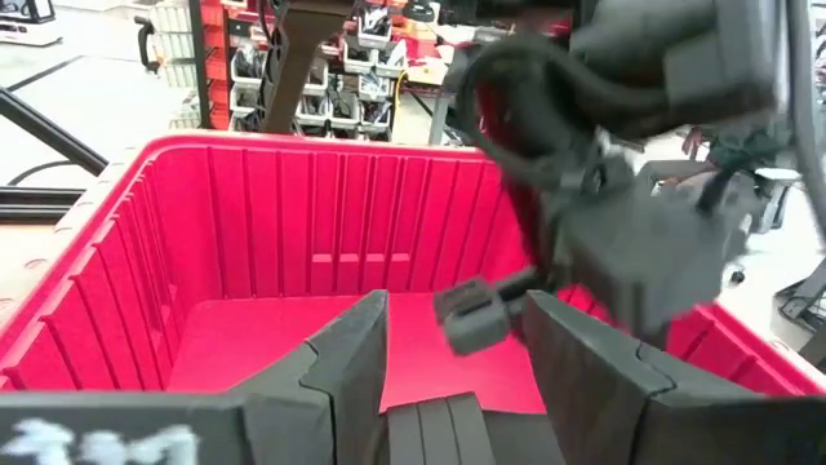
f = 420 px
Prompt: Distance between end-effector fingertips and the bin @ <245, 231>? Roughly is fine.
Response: 39 cm.

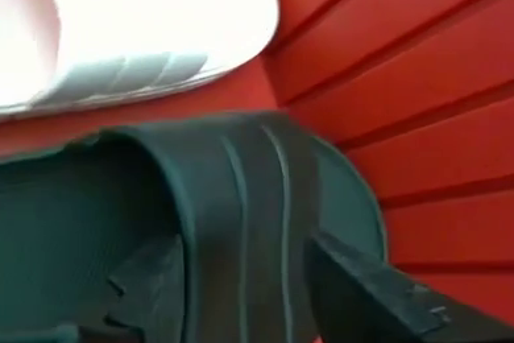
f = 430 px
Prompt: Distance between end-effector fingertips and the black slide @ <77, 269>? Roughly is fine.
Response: 8 cm.

